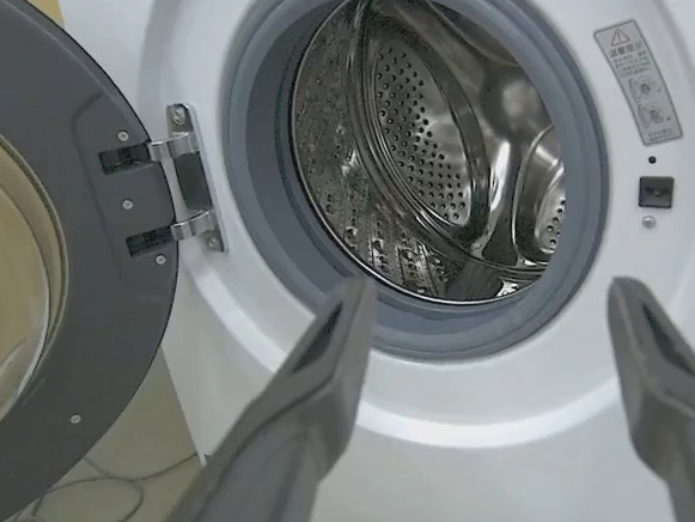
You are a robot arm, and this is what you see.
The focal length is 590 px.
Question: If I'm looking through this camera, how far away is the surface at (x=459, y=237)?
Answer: roughly 88.4 centimetres

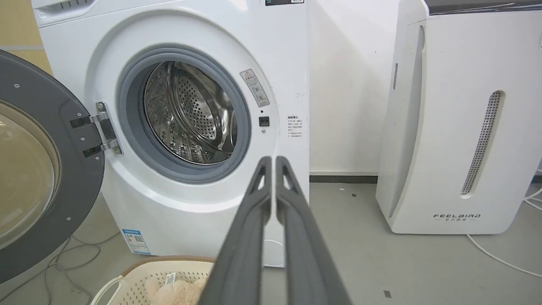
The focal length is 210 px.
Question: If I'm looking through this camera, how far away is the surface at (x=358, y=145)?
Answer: roughly 95.2 centimetres

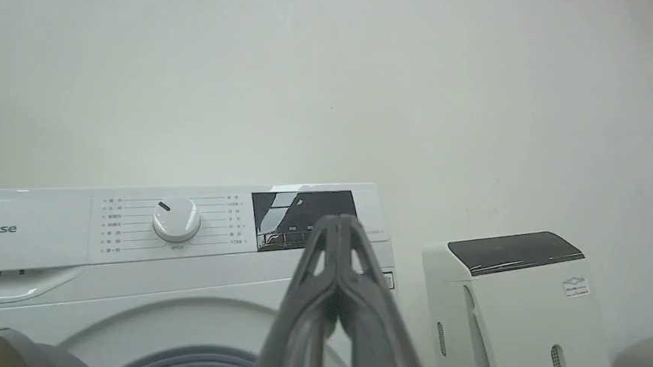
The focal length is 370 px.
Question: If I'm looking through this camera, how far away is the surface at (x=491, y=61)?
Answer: roughly 135.5 centimetres

